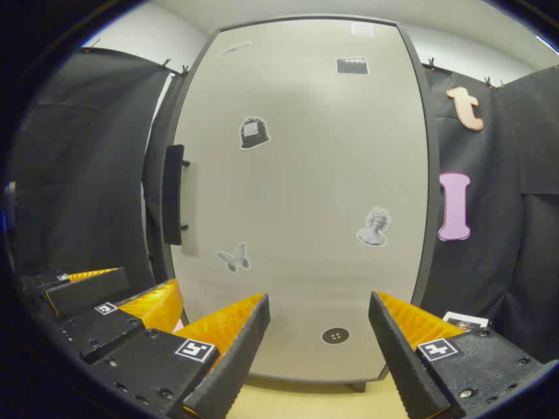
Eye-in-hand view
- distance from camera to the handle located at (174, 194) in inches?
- 9.8 inches
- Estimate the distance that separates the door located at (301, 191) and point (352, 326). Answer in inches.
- 8.7 inches
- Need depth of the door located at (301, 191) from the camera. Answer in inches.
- 9.6 inches
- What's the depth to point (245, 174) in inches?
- 10.2 inches
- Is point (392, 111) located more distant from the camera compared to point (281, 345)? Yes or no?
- No
